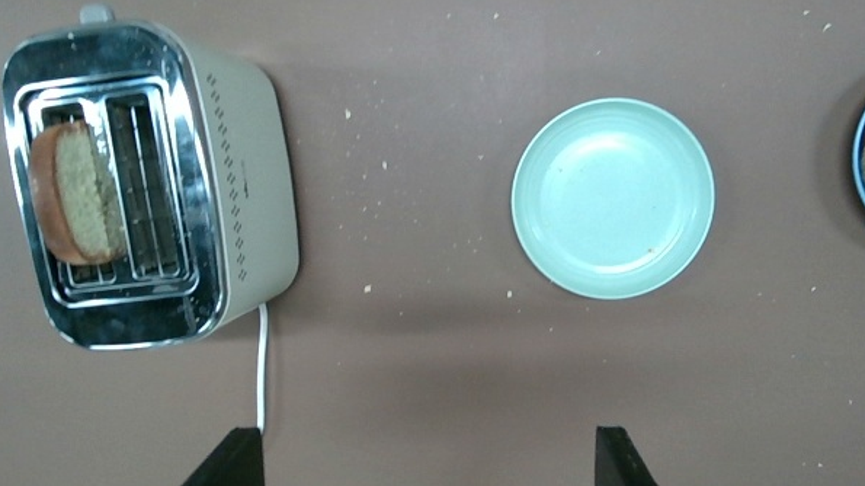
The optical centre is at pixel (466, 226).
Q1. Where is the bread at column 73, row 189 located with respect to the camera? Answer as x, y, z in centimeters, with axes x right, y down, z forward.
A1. (-27.7, -2.5, 39.3)

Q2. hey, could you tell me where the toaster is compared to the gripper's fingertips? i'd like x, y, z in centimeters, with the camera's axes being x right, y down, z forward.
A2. (-20.0, -14.3, 24.9)

